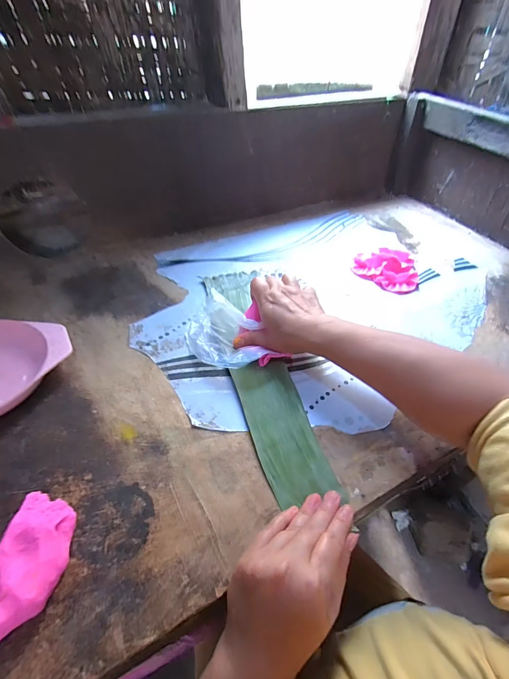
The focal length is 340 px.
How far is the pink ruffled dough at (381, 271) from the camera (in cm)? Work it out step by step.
Endpoints: (353, 262), (419, 279)
Physical size ≈ 11.1 cm
Size in the image = √((419 − 353)² + (279 − 262)²) = 68 px
Distance = focal length × physical size / size in the image = 340 × 11.1 / 68 = 55.5 cm
